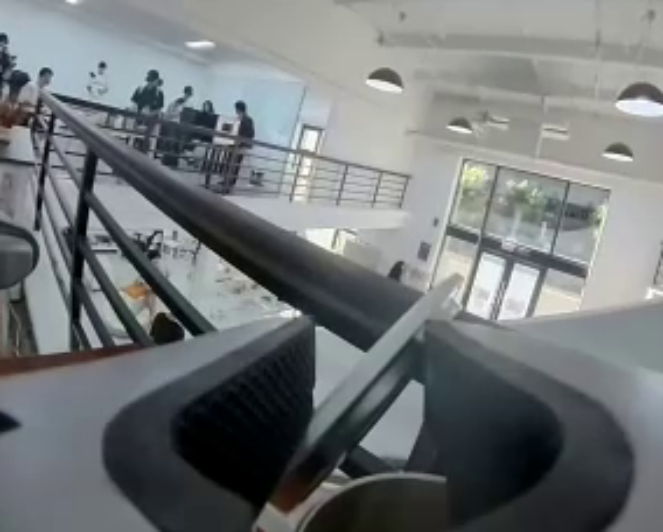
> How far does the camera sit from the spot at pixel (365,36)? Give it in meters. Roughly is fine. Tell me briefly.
Depth: 5.3 metres.
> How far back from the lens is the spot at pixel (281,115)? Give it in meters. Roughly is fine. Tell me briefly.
It's about 6.0 metres away.
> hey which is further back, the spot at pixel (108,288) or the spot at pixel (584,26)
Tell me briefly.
The spot at pixel (584,26), I'd say.
